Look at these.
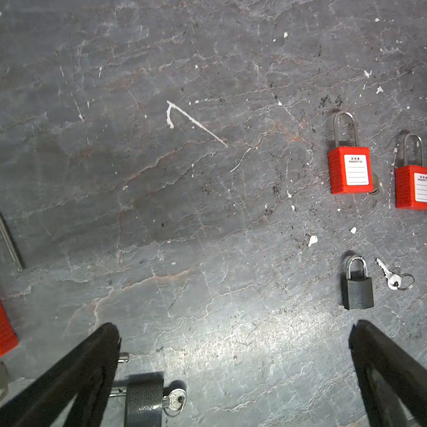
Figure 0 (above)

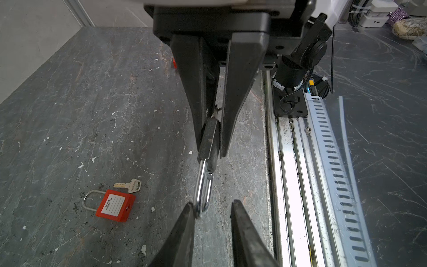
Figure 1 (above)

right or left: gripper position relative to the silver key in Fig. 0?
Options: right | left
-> left
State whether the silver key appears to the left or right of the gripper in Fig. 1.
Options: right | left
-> left
